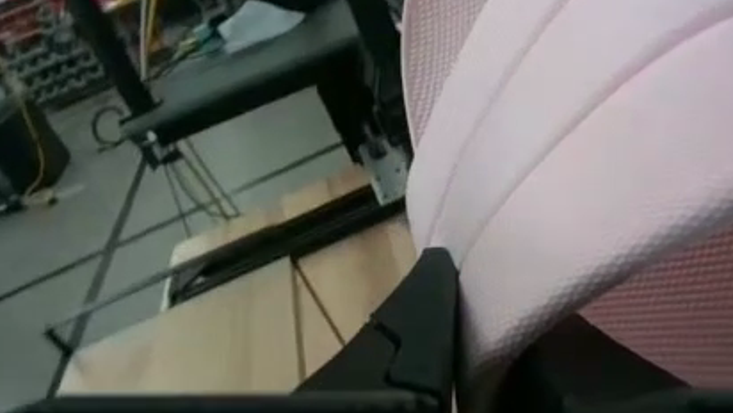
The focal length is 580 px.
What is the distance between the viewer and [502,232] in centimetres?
8.7

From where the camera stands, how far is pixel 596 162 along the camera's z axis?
76 mm

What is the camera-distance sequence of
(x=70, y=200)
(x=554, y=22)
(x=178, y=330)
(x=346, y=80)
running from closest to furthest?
(x=554, y=22)
(x=178, y=330)
(x=346, y=80)
(x=70, y=200)

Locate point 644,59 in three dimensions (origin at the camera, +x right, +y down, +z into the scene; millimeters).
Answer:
(39, -21, 77)

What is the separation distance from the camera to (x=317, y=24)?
1.110 meters

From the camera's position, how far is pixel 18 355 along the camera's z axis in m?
2.605

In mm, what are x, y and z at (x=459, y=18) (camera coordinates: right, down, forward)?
(21, -43, 127)

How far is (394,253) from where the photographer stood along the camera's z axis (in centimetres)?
68.7

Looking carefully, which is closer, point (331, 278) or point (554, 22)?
point (554, 22)

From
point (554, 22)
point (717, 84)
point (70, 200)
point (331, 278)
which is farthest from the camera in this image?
point (70, 200)

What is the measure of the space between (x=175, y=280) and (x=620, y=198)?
801 mm

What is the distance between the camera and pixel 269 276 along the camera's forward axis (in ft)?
1.572

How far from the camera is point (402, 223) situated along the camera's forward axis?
28.76 inches

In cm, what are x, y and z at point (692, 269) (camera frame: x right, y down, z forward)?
(6.8, 1.3, 11.6)

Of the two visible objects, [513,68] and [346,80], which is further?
[346,80]

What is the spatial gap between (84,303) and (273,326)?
8.753 ft

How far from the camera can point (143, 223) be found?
3.218 meters

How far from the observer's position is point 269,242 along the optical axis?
2.615 ft

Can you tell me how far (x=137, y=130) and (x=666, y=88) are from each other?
3.517 ft

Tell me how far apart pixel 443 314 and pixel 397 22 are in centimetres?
58.9

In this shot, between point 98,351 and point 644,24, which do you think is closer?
point 644,24

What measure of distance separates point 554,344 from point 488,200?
0.103ft

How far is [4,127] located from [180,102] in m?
3.657
